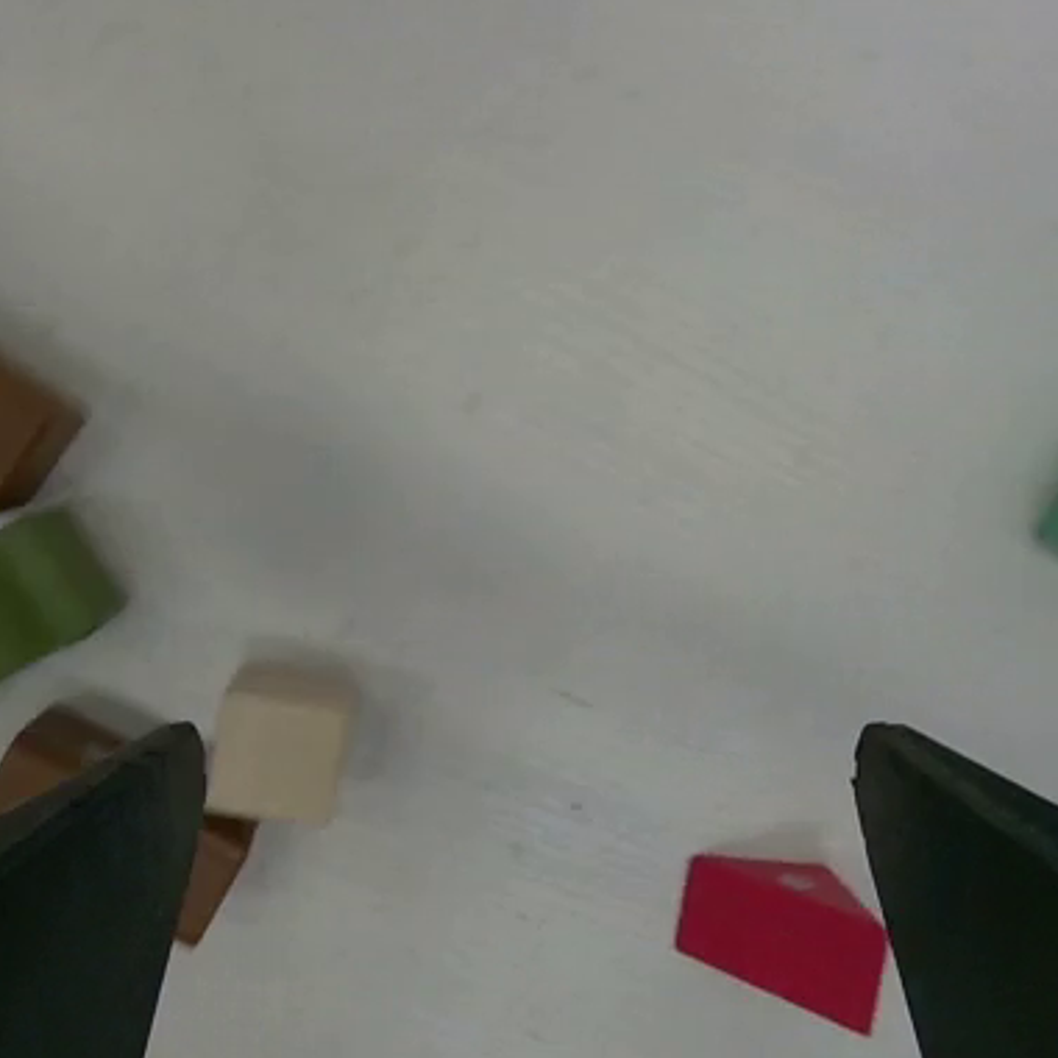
To reach the green block at 29,594 starting at the pale block at 288,714, which would be the wrong way to move in the image, right or left?
(a) left
(b) right
-> b
With x set to the pale block at 288,714's center column, would img[:, x:] contain the green block at 29,594's center?
(a) yes
(b) no
-> b
